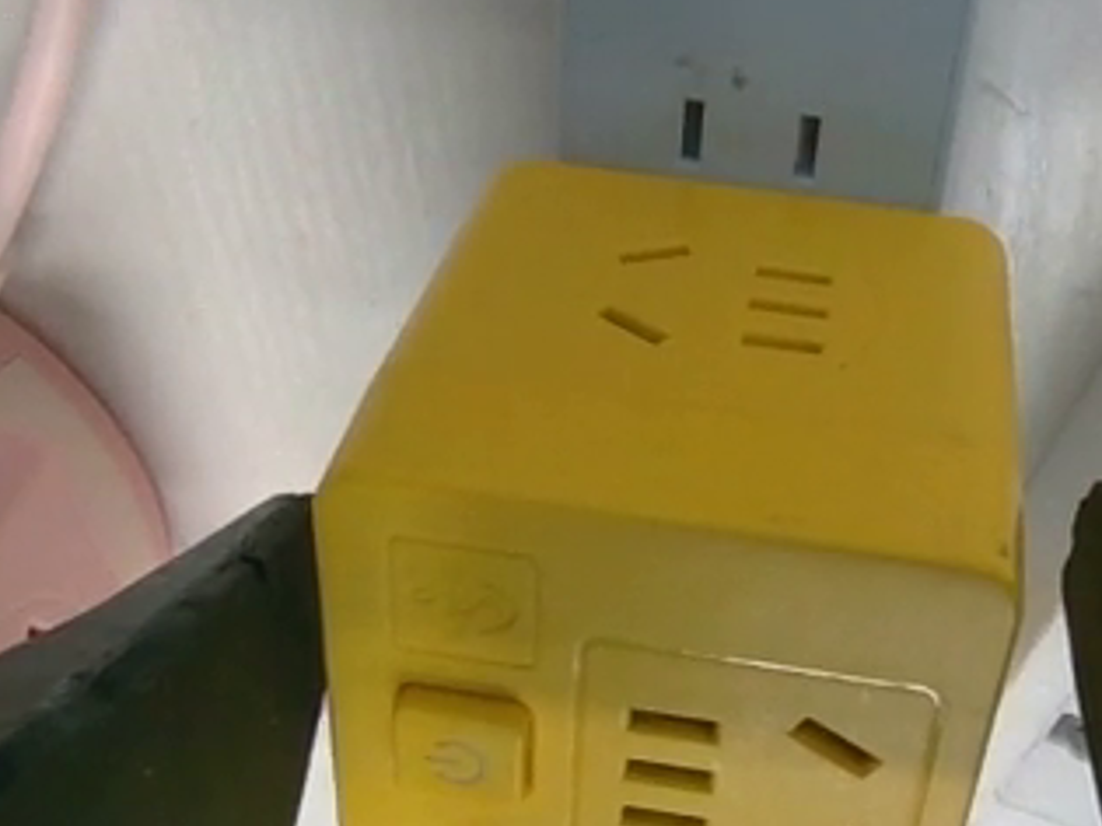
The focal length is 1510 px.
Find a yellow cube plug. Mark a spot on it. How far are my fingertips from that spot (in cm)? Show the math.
Where the fingertips would meet: at (687, 521), depth ≈ 14.9 cm
Yellow cube plug: at (673, 470), depth ≈ 12.3 cm
Forward = object depth − fingertip depth = 12.3 − 14.9 = -2.6 cm
Right of the fingertips ≈ -0.1 cm
Down from the fingertips ≈ -0.7 cm
Straight-line distance = √(forward² + right² + down²) = √((-2.6)² + (-0.1)² + (-0.7)²) = 2.7 cm
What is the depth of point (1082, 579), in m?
0.143
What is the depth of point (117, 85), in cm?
20.4
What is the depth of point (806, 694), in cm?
12.3
